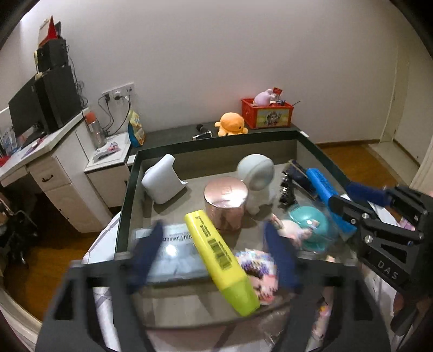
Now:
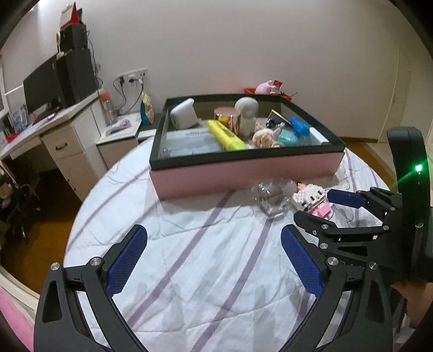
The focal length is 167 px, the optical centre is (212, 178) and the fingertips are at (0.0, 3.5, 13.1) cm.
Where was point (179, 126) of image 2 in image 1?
[155, 200]
